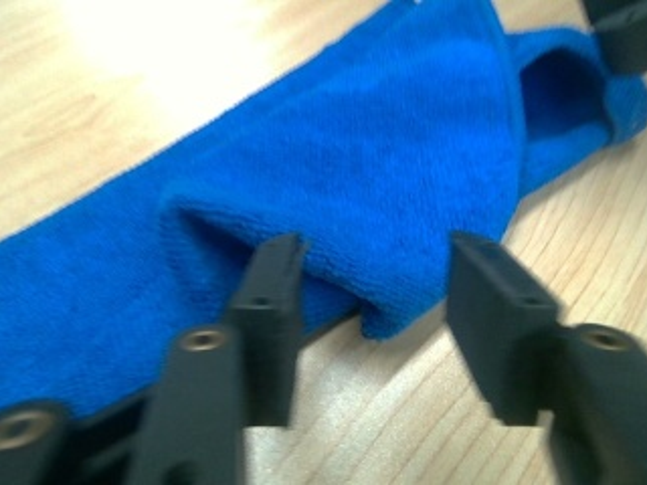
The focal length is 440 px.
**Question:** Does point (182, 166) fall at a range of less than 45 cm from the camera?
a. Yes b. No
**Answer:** a

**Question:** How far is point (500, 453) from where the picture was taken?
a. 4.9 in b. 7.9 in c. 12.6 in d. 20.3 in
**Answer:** a

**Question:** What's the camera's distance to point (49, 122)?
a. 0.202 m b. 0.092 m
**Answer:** a

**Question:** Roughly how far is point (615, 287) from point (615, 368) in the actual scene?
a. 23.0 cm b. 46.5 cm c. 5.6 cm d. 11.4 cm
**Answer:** d

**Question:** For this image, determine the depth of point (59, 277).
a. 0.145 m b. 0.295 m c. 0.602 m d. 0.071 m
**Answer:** a

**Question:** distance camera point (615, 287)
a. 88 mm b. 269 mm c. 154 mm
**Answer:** c

